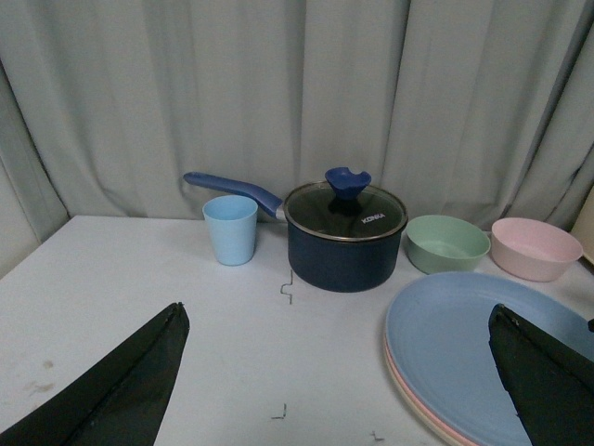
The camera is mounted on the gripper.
In camera coordinates, the spot at pixel [164, 298] has a depth of 485 millimeters.
The distance from the camera to the spot at pixel [53, 201] is 612 millimeters.
In this image, the depth of the spot at pixel [415, 190] is roughly 590 millimeters.
The range offset of the spot at pixel [518, 190] beyond the spot at pixel [310, 100] is 87 millimeters.
distance from the spot at pixel [518, 190] to the spot at pixel [164, 298] is roughly 561 millimeters
In this image, the depth of the spot at pixel [350, 243] is roughly 449 millimeters.
